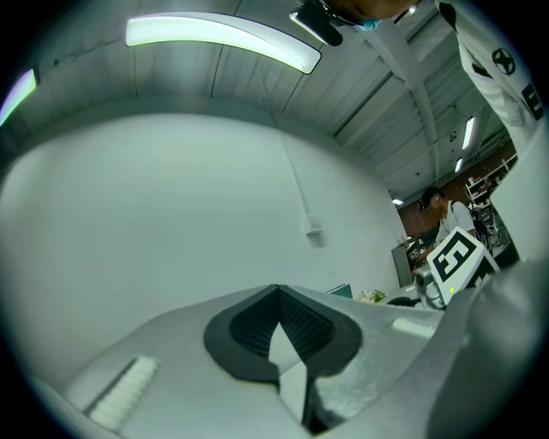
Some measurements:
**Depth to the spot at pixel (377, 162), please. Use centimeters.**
It's roughly 208.2 cm from the lens.

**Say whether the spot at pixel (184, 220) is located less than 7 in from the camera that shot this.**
no

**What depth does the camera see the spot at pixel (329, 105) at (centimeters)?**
That's 107.2 cm.

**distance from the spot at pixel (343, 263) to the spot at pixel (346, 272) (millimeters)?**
Just about 51 mm.

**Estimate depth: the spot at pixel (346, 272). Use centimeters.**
64.4 cm from the camera.

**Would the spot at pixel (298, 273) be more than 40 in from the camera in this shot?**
no

